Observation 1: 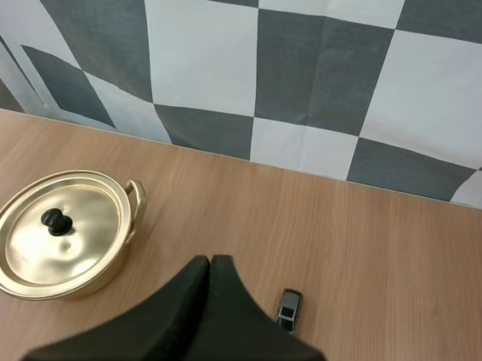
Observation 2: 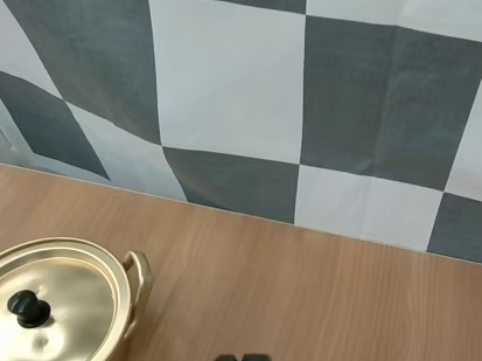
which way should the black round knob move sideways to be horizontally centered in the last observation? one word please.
right

